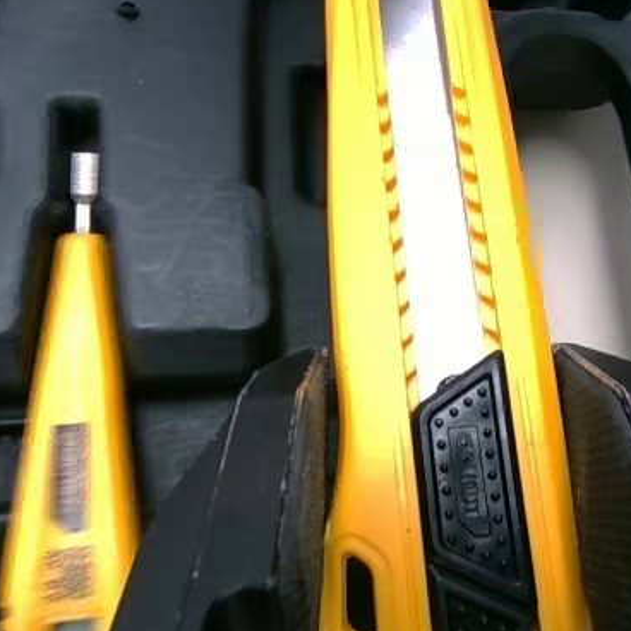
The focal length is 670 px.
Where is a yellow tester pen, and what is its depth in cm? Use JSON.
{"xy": [72, 535], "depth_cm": 9.8}
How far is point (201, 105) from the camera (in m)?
0.13
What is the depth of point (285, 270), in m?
0.12
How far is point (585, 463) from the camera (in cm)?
8.5
